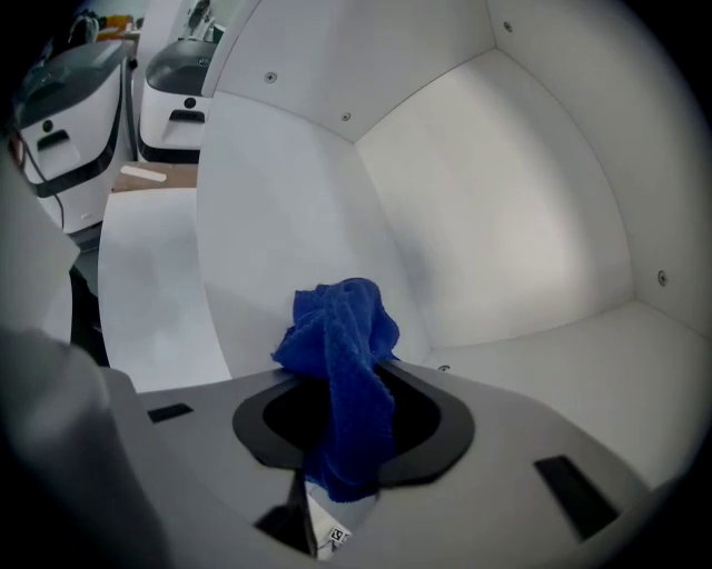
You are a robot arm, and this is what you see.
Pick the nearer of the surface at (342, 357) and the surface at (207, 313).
the surface at (342, 357)
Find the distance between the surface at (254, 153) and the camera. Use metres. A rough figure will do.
0.12 m
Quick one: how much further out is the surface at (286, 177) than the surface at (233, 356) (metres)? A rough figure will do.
0.06 m
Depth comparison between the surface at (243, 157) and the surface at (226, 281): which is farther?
the surface at (243, 157)
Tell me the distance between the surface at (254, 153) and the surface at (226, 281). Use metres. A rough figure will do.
0.13 m
